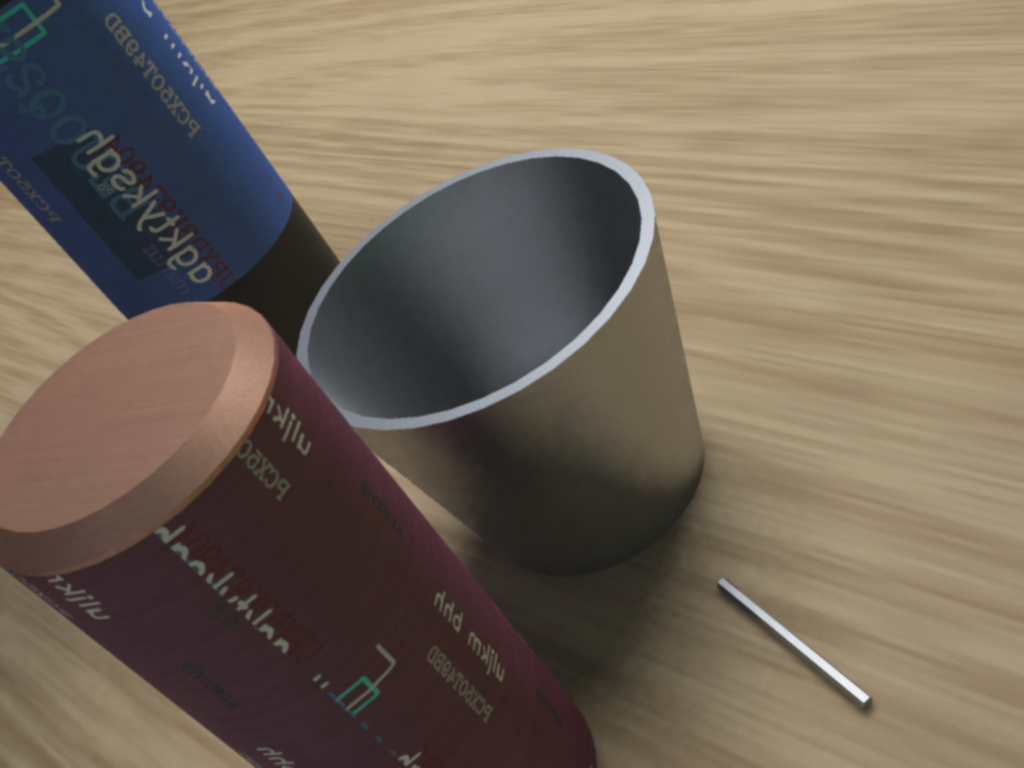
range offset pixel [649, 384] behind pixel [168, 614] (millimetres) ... 87
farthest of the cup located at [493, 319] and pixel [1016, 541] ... cup located at [493, 319]
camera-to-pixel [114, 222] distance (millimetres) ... 359
